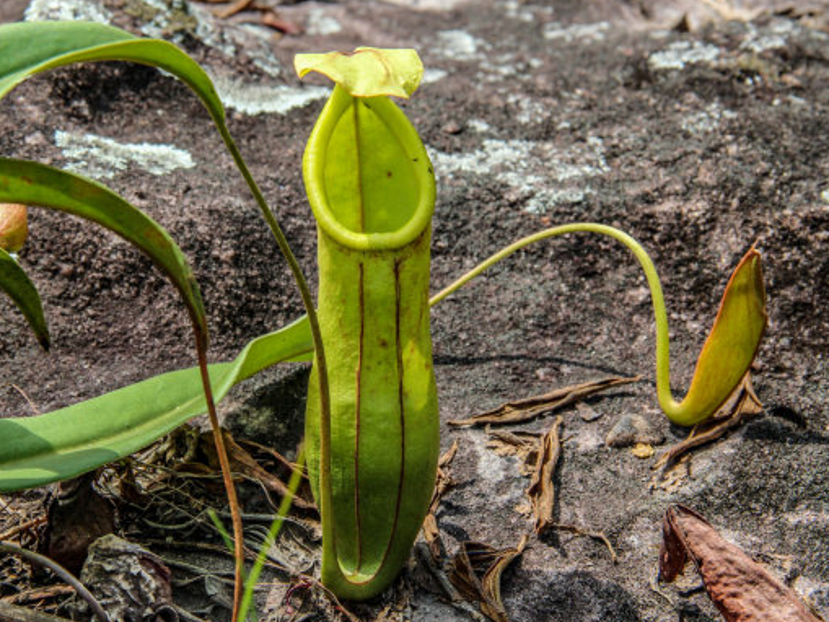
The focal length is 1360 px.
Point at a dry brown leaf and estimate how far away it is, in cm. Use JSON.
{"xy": [543, 402], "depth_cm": 44.3}
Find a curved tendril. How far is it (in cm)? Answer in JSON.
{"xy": [652, 287], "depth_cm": 42.5}
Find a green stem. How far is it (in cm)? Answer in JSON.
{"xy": [311, 331], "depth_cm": 33.8}
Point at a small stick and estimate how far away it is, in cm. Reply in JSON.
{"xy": [17, 616], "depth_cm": 34.9}
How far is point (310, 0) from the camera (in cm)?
65.4
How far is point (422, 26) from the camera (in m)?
0.622
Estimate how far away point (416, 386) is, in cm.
35.5
